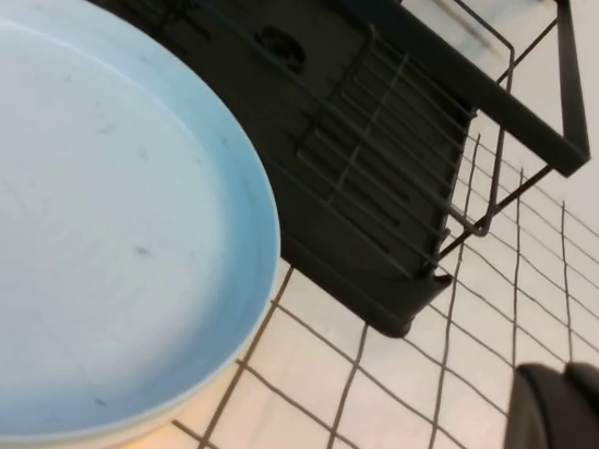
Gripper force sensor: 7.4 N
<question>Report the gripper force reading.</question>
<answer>7.4 N</answer>
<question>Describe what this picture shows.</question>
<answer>A pale blue round plate is close to the camera on the left, next to a black wire dish rack on a white surface with a dark grid pattern.</answer>
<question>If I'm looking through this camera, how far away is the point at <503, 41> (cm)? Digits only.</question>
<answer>50.9</answer>
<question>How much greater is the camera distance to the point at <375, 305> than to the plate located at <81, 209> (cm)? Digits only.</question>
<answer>6.6</answer>
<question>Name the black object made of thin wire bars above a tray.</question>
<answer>A dish rack.</answer>
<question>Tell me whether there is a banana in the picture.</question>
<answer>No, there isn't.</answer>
